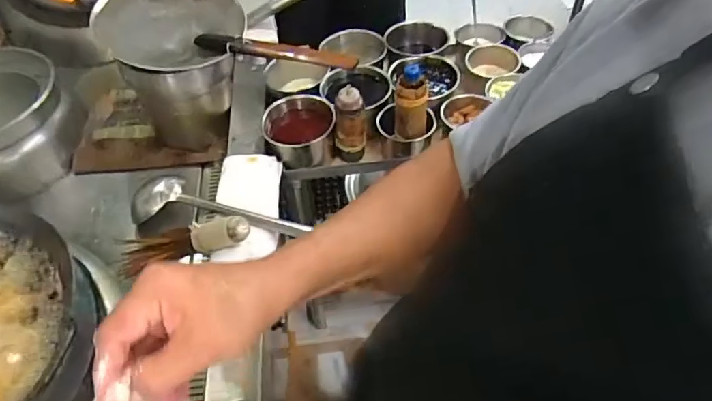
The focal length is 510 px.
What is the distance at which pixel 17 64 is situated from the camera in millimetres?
1188

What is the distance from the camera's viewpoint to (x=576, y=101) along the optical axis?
299 mm

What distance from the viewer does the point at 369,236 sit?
43.1cm

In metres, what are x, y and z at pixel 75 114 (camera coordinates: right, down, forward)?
(-0.642, -0.197, 1.170)

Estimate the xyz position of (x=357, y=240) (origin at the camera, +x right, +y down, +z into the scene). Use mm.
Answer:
(1, 33, 424)

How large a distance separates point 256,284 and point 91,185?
0.961 metres

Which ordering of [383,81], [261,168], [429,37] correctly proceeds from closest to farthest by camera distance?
[261,168], [383,81], [429,37]

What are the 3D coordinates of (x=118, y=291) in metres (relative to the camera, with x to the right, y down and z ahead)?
(-0.406, 0.156, 0.874)

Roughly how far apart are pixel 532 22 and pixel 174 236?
1.019 metres

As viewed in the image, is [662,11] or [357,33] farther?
[357,33]

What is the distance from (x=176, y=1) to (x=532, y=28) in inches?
34.31

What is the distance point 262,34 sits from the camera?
1371mm

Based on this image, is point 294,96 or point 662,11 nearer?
point 662,11

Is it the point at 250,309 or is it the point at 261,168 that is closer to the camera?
the point at 250,309

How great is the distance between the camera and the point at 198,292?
0.349 metres

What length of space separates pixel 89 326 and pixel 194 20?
688 millimetres

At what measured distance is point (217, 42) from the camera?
1.035m

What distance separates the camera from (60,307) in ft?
2.339

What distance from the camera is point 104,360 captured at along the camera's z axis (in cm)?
33.5

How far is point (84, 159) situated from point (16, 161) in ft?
0.432

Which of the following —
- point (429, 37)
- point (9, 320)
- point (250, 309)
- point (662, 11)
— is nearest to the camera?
point (662, 11)

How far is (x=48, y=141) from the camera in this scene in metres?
1.116

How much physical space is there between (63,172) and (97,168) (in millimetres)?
72
